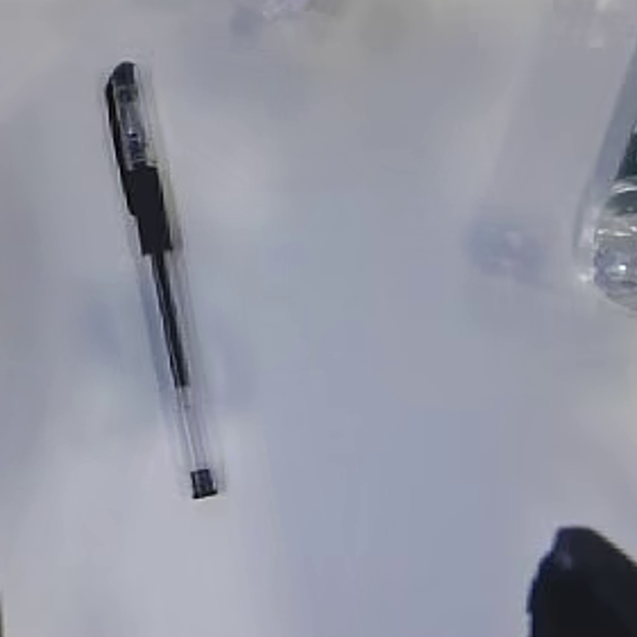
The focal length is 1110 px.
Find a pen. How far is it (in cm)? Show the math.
Position in the image: (139, 171)
Edge pixels: (117, 70), (209, 495)
Apparent span = √((209 − 117)² + (495 − 70)²) = 435 px
True span ≈ 14.8 cm
Distance = focal length × true span ÷ apparent span = 1110 × 14.8 ÷ 435 = 37.8 cm
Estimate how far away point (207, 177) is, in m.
0.38
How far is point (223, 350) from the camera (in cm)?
36.8
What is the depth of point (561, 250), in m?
0.34
